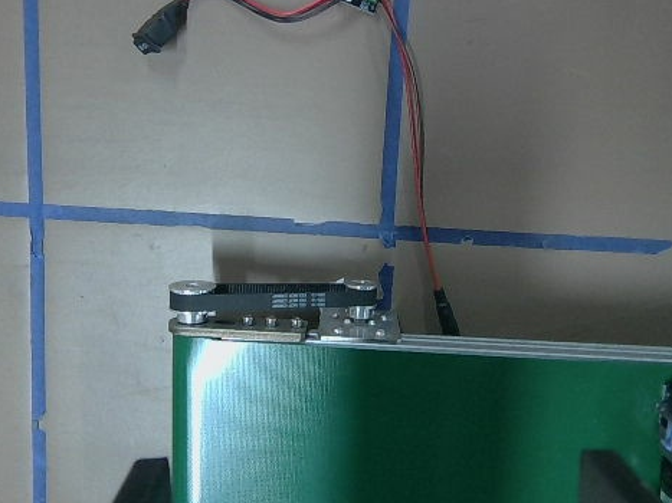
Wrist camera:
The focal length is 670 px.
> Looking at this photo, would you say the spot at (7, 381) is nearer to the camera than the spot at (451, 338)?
no
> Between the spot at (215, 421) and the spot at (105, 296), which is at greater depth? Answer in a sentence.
Of the spot at (215, 421) and the spot at (105, 296), the more distant from the viewpoint is the spot at (105, 296).
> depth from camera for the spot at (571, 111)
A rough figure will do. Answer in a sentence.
From where the picture was taken, the spot at (571, 111) is about 0.43m away.
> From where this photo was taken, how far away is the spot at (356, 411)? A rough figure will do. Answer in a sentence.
The distance between the lens and the spot at (356, 411) is 0.39m.
